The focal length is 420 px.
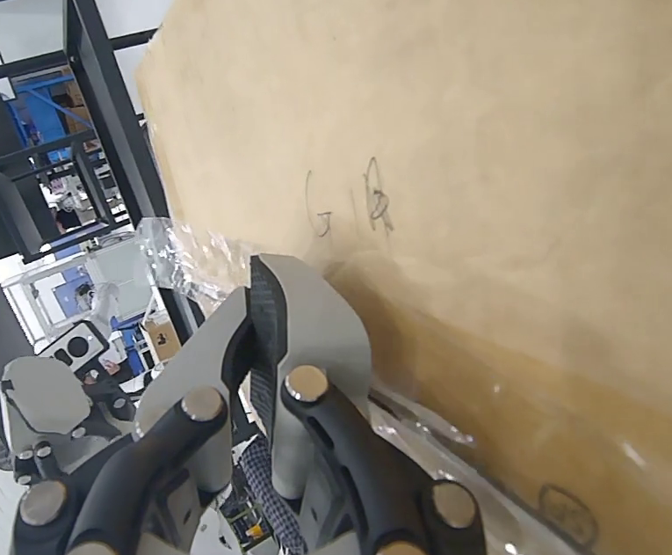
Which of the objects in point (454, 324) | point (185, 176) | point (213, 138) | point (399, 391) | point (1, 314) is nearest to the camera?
point (454, 324)

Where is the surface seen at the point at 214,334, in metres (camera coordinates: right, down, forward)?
(-0.030, 0.015, 0.103)

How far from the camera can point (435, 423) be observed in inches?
3.59

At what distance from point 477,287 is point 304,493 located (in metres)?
0.055

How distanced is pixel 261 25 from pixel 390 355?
0.077m

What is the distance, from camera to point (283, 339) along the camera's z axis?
0.092 metres

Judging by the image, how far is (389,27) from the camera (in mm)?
61

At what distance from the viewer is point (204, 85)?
127 millimetres

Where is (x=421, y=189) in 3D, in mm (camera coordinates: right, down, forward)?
(13, -13, 69)

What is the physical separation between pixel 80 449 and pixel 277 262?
0.797 feet

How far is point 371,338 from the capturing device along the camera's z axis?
9.7 cm

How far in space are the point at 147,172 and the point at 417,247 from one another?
579mm

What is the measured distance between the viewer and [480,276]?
66 millimetres

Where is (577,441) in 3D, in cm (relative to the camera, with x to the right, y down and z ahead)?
(3.3, 2.3, 6.3)

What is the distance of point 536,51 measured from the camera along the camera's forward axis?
0.045 metres

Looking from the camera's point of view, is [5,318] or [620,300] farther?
[5,318]

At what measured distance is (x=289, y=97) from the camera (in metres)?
0.091

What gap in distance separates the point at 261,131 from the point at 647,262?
0.088m

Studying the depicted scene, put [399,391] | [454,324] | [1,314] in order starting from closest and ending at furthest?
1. [454,324]
2. [399,391]
3. [1,314]

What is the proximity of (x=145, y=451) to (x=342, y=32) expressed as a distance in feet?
0.259

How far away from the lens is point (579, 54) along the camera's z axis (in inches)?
1.68

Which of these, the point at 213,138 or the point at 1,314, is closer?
the point at 213,138
